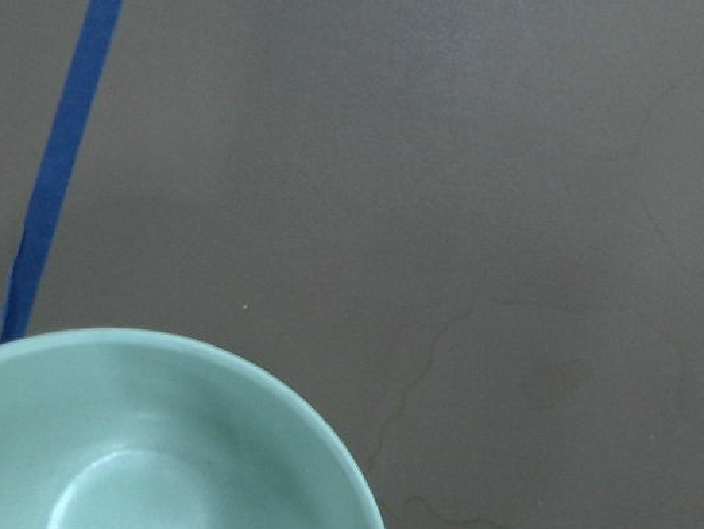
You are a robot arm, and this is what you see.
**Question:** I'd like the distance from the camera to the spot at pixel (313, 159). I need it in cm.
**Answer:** 19.6

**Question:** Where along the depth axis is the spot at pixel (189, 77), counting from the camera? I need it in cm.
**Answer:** 19.4

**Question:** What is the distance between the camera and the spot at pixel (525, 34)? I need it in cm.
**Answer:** 20.1

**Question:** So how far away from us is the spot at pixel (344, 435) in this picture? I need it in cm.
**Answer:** 19.6

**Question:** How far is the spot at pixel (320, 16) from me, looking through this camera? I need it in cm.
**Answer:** 19.7

